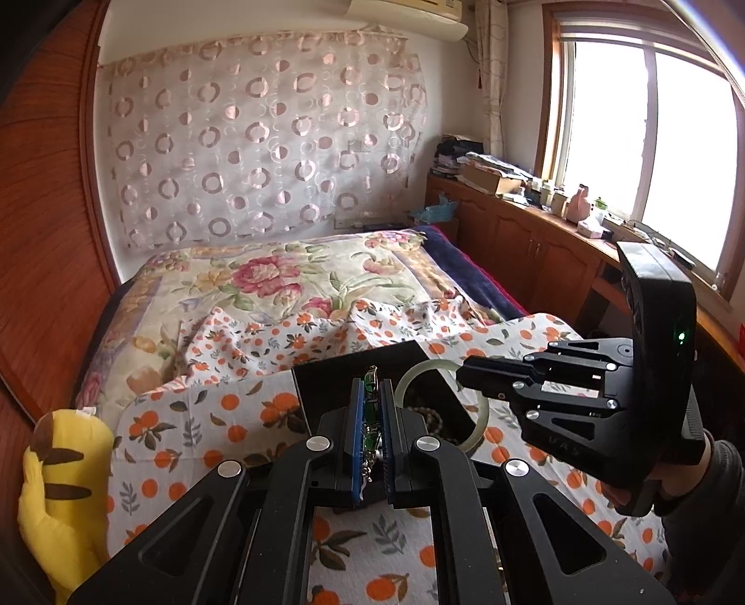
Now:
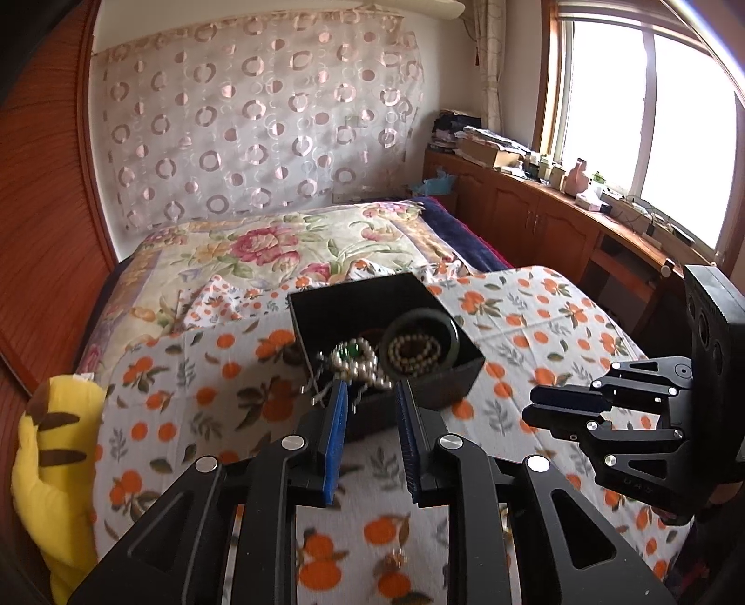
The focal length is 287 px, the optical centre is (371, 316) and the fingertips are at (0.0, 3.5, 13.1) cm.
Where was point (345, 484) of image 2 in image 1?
[349, 548]
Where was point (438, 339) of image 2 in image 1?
[439, 413]
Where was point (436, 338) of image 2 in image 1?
[437, 411]
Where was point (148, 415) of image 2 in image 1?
[157, 472]
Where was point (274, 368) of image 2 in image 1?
[279, 434]
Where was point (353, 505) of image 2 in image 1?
[356, 566]
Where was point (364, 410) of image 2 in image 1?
[367, 488]
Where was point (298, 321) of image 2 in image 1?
[299, 386]
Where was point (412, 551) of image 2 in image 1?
[409, 603]
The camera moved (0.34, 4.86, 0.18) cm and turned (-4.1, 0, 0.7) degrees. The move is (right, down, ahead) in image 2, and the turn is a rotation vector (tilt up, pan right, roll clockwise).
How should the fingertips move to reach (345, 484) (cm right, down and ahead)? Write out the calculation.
In image 1: (349, 548)
Lens distortion: too large to triangulate
Estimated depth ≈ 18.1 cm
Right of the camera ≈ -1.9 cm
Down from the camera ≈ 12.1 cm
From the fingertips = (right, down, depth) − fingertips = (-1.9, 12.1, 18.1) − (0.0, 3.5, 13.1) = (-1.9, 8.6, 5.0) cm
If I closed now, would that point be between the fingertips? no
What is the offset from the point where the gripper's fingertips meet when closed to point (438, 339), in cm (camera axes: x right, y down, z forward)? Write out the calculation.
In image 1: (439, 413)
Lens distortion: too large to triangulate
Estimated depth ≈ 25.1 cm
Right of the camera = (x − centre x) × depth / focal length = (438 − 371) × 25.1 / 287 = 5.9 cm
Down from the camera = (y − centre y) × depth / focal length = (339 − 316) × 25.1 / 287 = 2.0 cm
From the fingertips = (right, down, depth) − fingertips = (5.9, 2.0, 25.1) − (0.0, 3.5, 13.1) = (5.9, -1.5, 12.0) cm
If I closed now, would that point be between the fingertips? no
